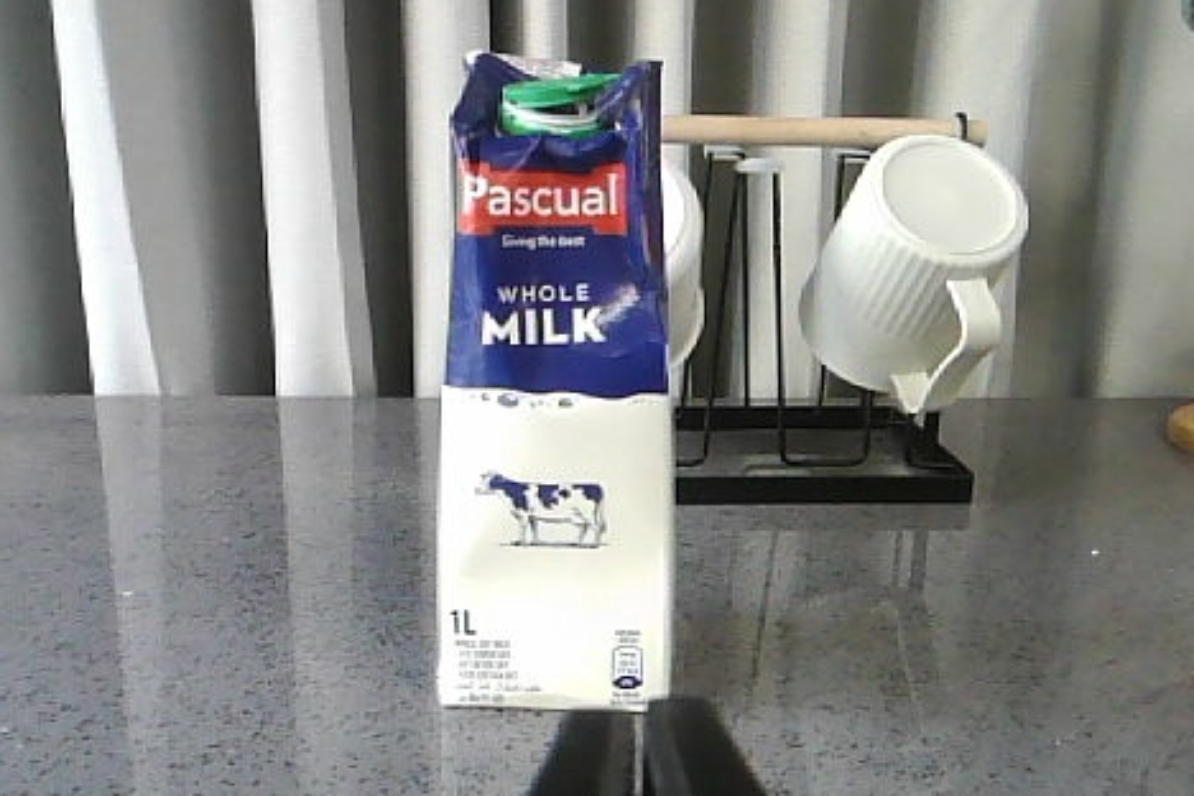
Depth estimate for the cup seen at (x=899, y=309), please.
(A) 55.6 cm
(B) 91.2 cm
A

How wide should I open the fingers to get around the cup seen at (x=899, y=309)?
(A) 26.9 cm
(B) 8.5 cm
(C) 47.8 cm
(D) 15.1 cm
B

